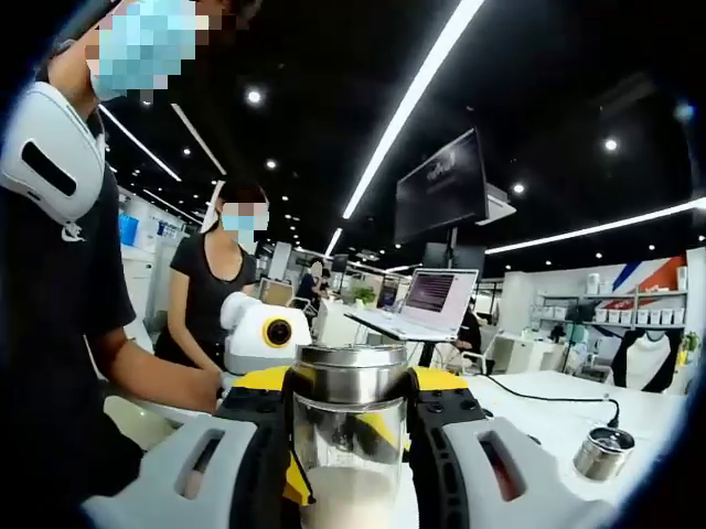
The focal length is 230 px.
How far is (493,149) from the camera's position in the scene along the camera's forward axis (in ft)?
7.337

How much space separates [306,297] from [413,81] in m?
3.311

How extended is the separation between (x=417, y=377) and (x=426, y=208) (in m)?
0.898

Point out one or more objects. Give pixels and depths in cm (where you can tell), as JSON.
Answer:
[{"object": "small metal-lidded jar", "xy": [602, 452]}, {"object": "laptop", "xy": [430, 303], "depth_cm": 84.8}, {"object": "person", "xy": [215, 292], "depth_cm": 69.5}]

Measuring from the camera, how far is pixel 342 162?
3515mm

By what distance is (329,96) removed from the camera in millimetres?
2163

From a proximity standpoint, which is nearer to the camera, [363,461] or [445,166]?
[363,461]

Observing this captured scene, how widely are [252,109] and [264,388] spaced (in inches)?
136.26

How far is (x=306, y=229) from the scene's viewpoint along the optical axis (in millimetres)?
5995

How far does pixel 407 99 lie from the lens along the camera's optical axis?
156.0cm

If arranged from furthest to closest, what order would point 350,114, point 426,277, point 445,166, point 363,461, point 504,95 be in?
point 350,114 > point 504,95 > point 426,277 > point 445,166 > point 363,461

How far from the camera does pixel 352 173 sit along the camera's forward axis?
379.8 centimetres

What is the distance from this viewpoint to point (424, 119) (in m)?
2.206

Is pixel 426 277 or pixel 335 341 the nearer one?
pixel 426 277

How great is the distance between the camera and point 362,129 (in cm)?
265.9

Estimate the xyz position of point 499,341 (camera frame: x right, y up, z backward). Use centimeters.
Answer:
(246.4, -128.6, -314.9)

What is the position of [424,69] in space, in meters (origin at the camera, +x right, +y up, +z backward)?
(0.537, 1.420, -1.198)

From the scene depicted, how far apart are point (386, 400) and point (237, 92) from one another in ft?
10.983
